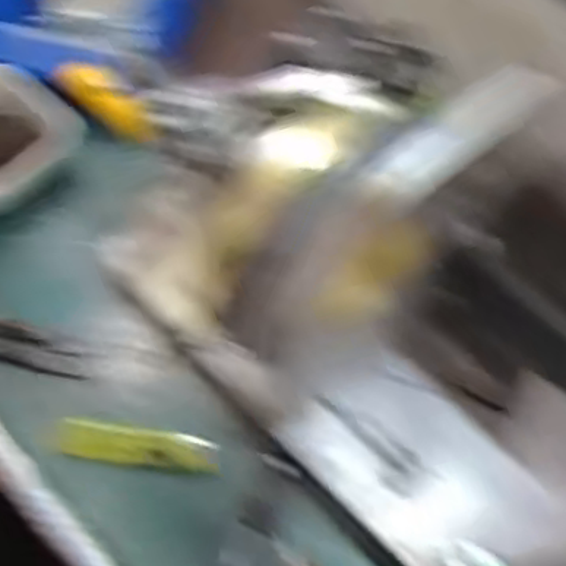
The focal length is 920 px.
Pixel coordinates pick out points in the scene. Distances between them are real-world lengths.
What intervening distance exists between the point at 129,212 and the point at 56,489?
162 millimetres

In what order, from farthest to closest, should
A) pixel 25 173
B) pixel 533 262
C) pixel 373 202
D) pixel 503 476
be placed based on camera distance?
pixel 25 173
pixel 503 476
pixel 533 262
pixel 373 202

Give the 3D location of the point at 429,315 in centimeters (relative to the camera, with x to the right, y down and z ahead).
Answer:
(7.8, 1.7, 49.3)

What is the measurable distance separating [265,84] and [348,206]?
101 millimetres

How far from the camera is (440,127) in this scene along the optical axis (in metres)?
0.347

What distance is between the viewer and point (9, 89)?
568mm

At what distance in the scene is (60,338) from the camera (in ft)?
1.676

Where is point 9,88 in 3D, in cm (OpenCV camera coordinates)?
(-16.9, -12.0, 56.8)

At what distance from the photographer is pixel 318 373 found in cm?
48.2

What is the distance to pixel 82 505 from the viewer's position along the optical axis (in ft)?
1.559

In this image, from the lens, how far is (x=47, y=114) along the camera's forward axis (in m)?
0.566

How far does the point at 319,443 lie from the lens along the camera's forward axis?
47.6 cm

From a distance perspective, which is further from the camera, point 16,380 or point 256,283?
point 16,380

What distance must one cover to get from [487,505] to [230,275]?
0.199 m

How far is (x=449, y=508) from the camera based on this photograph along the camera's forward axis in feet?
1.540

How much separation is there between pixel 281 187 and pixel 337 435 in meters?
0.177

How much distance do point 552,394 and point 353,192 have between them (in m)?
0.188

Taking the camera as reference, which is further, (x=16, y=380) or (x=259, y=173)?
(x=16, y=380)

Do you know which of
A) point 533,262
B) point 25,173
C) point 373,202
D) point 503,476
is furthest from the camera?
point 25,173

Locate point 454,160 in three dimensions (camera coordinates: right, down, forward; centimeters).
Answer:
(6.1, -4.4, 33.2)

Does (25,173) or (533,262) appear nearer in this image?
(533,262)

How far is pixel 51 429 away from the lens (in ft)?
1.584

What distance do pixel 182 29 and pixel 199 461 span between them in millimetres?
286
